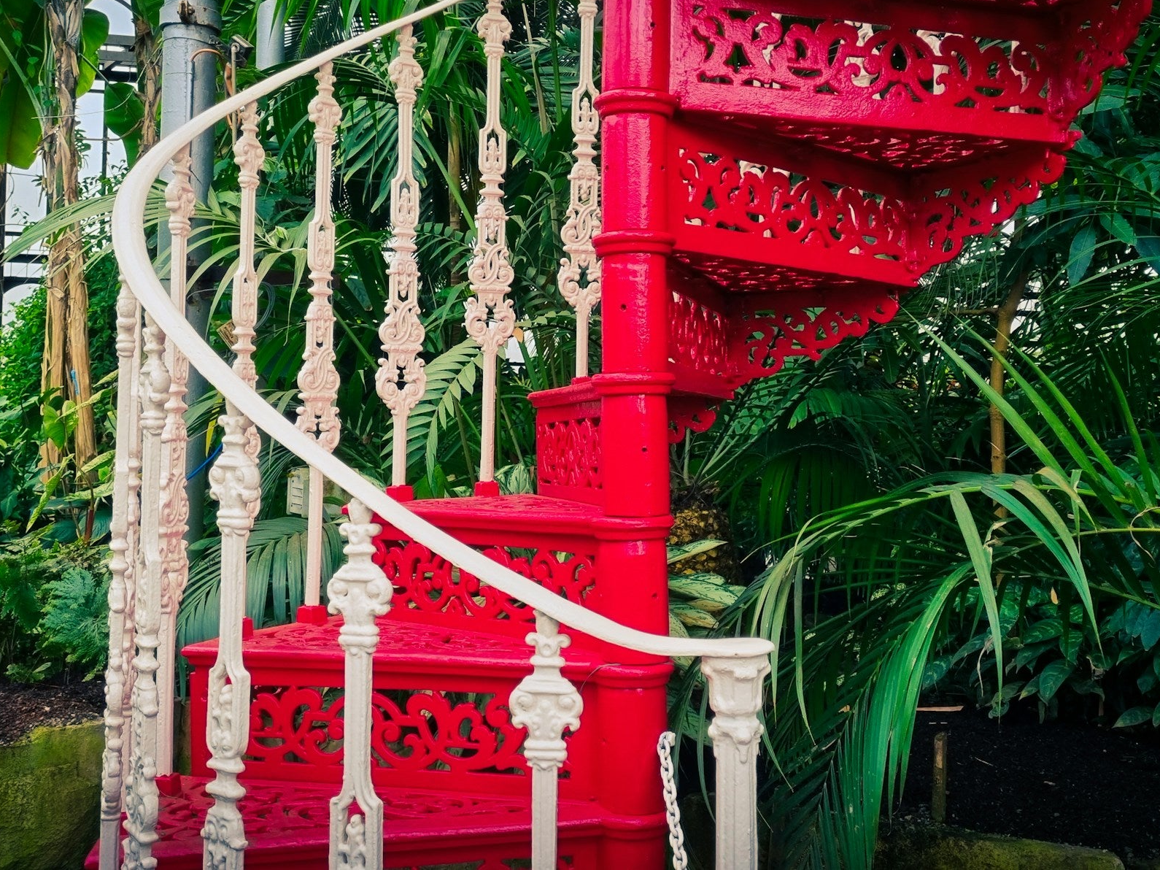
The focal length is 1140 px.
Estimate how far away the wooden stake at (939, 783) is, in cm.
239.8
